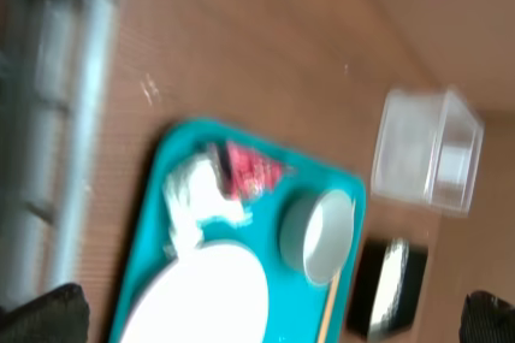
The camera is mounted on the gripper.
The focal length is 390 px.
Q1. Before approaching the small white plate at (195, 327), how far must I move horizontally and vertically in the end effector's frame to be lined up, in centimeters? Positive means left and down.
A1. [7.9, 24.2]

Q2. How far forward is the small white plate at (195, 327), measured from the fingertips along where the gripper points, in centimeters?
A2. 20.5

